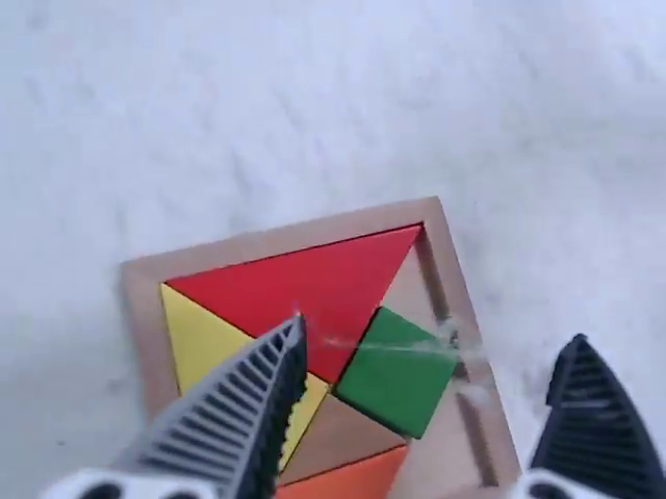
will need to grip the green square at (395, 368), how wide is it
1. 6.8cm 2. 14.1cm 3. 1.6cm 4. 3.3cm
4
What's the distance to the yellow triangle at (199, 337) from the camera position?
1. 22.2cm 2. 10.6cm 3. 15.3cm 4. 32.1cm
3
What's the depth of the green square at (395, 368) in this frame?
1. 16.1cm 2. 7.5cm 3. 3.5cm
1
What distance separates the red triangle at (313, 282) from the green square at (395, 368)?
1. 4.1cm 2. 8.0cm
1
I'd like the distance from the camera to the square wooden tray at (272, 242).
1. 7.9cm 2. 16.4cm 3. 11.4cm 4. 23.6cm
2
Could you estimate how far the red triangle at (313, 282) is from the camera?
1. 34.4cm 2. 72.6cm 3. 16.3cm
3
